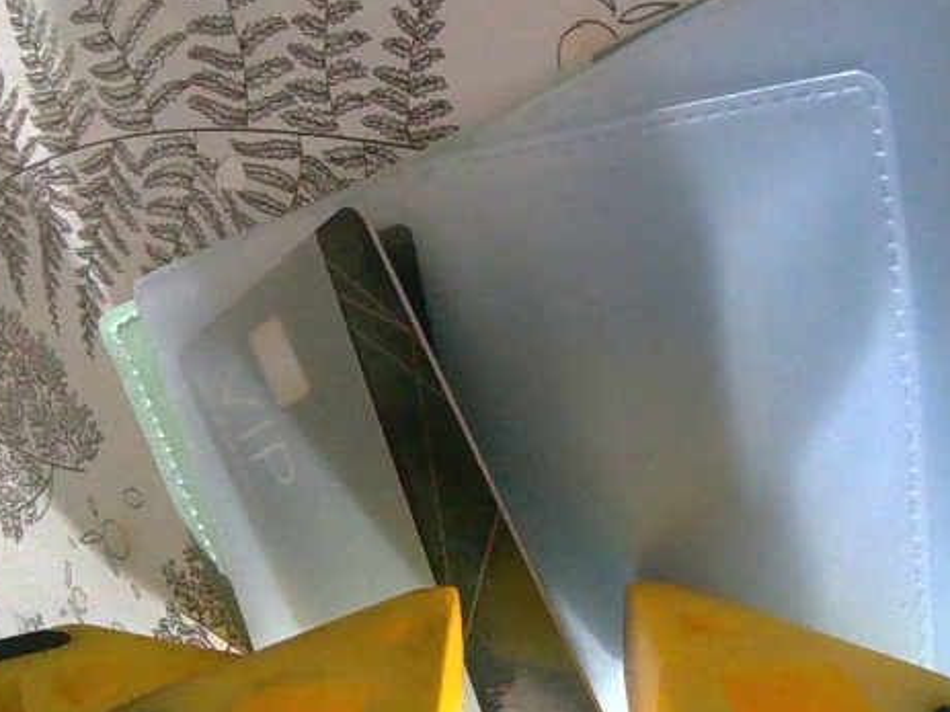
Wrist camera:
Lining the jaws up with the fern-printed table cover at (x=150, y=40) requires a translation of 2.6 inches left and 2.3 inches up.
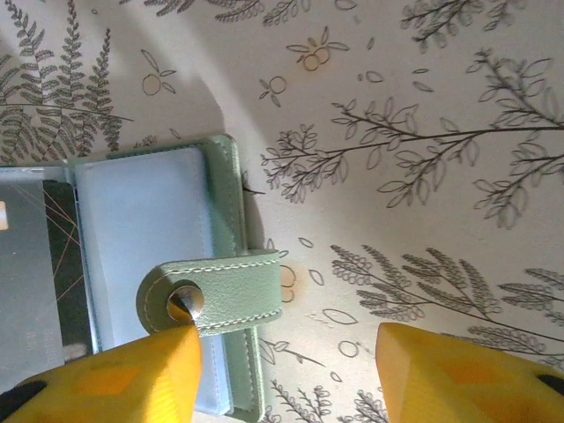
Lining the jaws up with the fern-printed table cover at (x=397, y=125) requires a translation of 1.3 inches right and 2.0 inches up.
